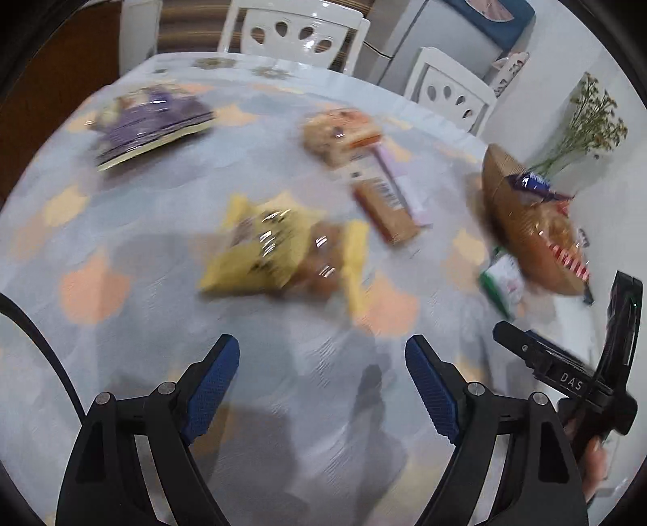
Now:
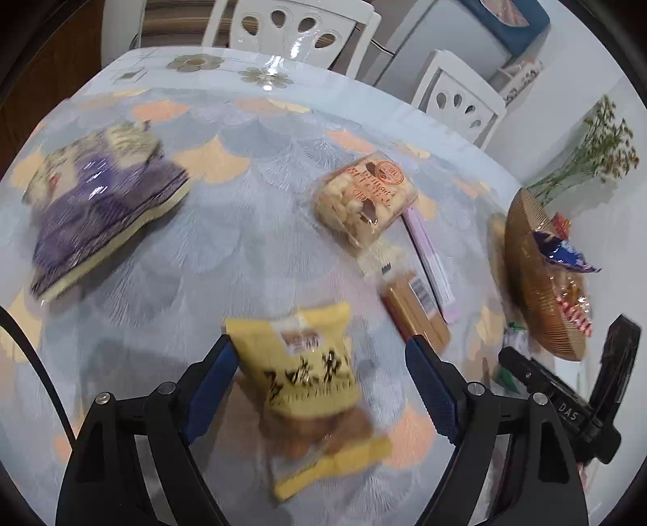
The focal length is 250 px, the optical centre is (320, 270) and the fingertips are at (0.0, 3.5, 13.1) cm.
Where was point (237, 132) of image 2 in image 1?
[249, 101]
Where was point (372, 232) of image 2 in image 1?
[340, 145]
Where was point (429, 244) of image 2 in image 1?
[399, 170]
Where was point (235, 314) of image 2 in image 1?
[239, 190]
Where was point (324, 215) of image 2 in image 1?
[308, 142]
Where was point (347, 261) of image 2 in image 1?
[325, 170]
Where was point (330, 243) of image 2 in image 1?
[313, 159]
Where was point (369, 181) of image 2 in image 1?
[340, 118]
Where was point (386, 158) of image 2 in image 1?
[357, 110]
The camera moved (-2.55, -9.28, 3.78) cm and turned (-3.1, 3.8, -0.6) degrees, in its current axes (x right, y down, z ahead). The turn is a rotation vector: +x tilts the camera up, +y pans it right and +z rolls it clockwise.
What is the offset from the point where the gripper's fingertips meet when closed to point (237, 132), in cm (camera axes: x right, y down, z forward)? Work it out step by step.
Same point in image 1: (249, 101)
Lens distortion: too large to triangulate
Depth ≈ 17.3 cm
Right of the camera ≈ -6.9 cm
Down from the camera ≈ -11.4 cm
Offset = (right, down, depth) - fingertips = (-6.9, -11.4, 17.3) - (0.0, 3.5, 13.1) = (-6.9, -14.9, 4.2) cm
Between the fingers? no
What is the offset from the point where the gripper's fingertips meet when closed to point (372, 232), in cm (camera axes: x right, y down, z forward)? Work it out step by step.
Same point in image 1: (340, 145)
Lens distortion: too large to triangulate
Depth ≈ 14.8 cm
Right of the camera = (x - centre x) · depth / focal length = (372 - 320) · 14.8 / 250 = 3.1 cm
Down from the camera = (y - centre y) · depth / focal length = (232 - 270) · 14.8 / 250 = -2.2 cm
Offset = (right, down, depth) - fingertips = (3.1, -2.2, 14.8) - (0.0, 3.5, 13.1) = (3.1, -5.7, 1.7) cm
Between the fingers? no
